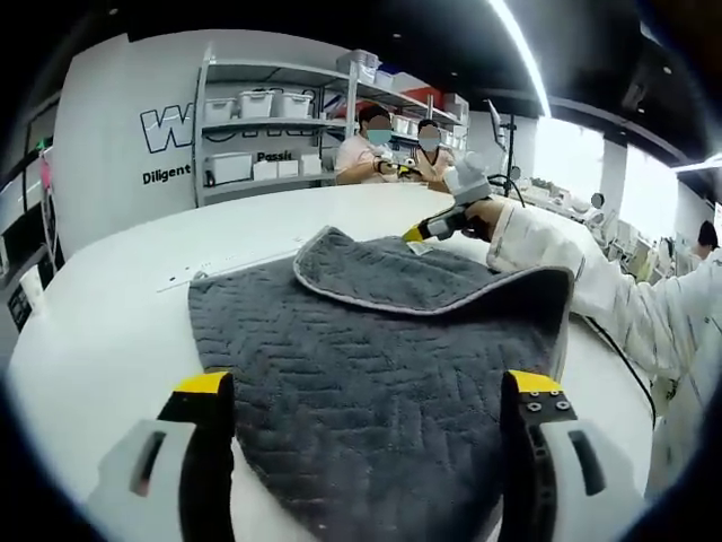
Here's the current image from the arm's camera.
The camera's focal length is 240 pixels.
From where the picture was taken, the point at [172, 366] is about 15cm away.
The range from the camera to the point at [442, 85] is 366cm.
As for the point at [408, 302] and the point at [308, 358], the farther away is the point at [408, 302].
